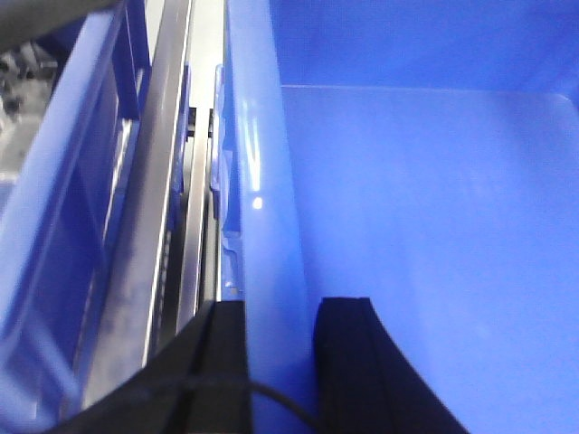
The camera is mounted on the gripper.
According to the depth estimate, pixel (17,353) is 18.8 centimetres from the camera.
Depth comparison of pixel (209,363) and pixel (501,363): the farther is pixel (501,363).
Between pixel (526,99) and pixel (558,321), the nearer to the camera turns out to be pixel (558,321).
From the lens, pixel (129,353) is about 30.7 centimetres away.
